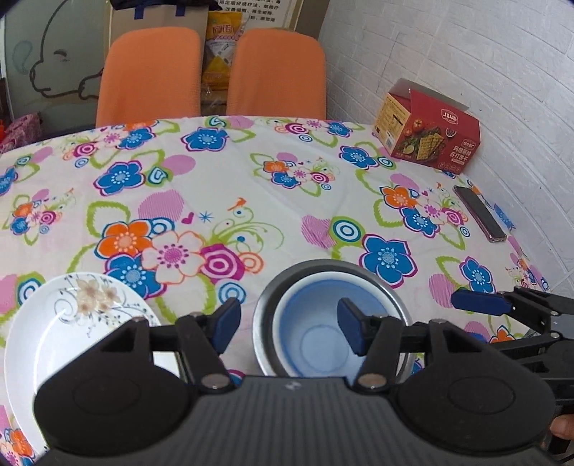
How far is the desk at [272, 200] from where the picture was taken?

The depth is 36.1cm.

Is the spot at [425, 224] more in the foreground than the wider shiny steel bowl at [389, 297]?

no

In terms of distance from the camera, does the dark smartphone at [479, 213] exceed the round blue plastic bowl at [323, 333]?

yes

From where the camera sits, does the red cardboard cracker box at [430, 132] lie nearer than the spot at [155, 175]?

no

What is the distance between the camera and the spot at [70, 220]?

The depth is 25.5cm.

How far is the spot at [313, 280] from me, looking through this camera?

It's roughly 23.4cm from the lens.

